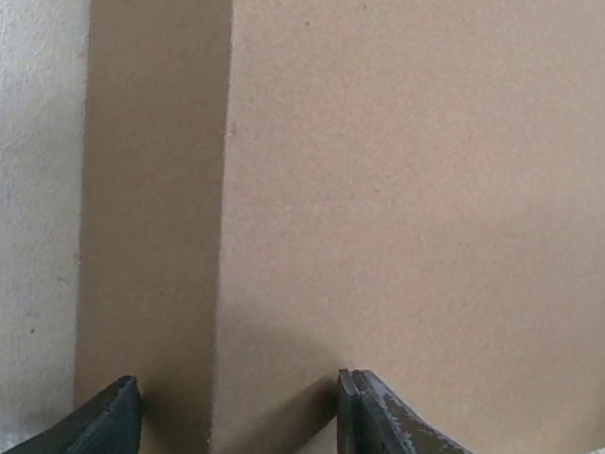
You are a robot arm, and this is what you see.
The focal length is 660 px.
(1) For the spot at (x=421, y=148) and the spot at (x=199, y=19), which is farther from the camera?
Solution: The spot at (x=421, y=148)
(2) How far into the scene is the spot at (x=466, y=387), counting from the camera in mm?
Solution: About 176 mm
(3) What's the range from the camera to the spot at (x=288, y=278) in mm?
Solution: About 136 mm
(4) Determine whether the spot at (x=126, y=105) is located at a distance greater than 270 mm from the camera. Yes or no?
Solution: No
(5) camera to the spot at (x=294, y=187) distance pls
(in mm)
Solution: About 136 mm
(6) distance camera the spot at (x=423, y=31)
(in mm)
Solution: About 159 mm
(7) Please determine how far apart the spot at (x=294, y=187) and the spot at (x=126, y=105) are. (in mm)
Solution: About 48 mm
